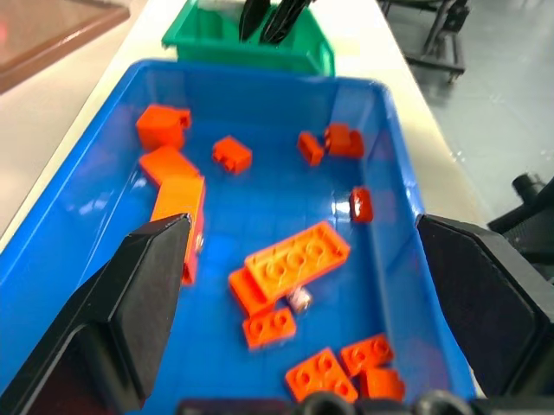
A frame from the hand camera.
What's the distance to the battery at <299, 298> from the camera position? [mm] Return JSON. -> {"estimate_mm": 208}
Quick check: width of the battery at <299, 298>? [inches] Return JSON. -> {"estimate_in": 0.6}
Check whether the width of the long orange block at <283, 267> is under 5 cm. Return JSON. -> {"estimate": true}
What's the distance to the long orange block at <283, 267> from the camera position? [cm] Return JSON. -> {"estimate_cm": 20.8}
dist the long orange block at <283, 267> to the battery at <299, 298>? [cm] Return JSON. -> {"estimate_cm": 2.1}
